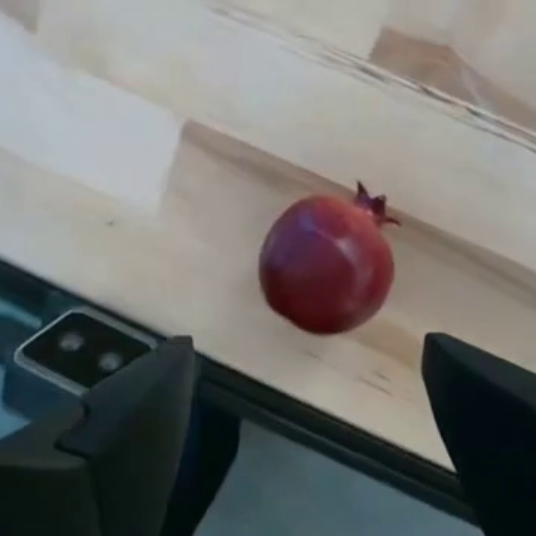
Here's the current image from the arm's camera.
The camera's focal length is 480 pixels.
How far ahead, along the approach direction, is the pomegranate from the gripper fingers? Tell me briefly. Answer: Measured along the approach axis, the fingertips are short of the pomegranate by 5.0 cm.
